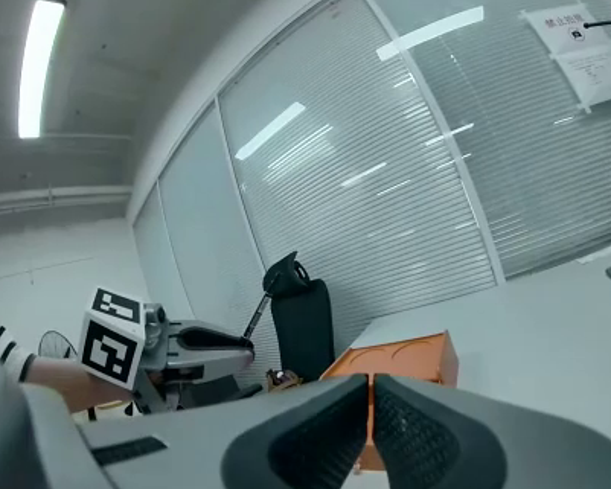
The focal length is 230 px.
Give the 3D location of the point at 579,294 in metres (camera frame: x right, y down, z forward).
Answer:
(0.635, 0.114, 0.291)

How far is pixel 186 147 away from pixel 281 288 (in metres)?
1.472

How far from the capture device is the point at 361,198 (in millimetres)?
933

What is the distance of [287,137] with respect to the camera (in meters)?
1.142

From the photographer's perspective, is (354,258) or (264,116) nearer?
(354,258)

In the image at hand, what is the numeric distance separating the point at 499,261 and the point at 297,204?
910 millimetres

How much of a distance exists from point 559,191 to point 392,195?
636mm

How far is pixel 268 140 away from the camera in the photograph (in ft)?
3.994

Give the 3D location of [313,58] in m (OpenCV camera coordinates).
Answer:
(-0.012, -0.934, 1.015)

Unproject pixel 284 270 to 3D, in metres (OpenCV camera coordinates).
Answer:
(-0.090, 0.106, 0.971)

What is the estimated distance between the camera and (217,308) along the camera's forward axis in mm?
1696

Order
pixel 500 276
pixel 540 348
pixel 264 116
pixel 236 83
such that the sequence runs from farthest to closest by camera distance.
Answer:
pixel 236 83
pixel 264 116
pixel 500 276
pixel 540 348

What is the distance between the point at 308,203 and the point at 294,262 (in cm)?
29.0

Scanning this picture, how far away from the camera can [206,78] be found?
61.66 inches

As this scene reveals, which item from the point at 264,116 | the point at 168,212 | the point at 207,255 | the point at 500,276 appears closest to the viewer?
the point at 500,276

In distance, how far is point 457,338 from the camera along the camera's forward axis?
456mm

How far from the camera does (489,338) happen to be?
38.1cm

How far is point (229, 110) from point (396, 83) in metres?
1.066

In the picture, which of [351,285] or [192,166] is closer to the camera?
[351,285]

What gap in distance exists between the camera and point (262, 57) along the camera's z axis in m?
1.222

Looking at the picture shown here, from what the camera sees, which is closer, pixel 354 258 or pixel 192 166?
pixel 354 258

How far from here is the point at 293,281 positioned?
915mm

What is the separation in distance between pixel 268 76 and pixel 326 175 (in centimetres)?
73.7
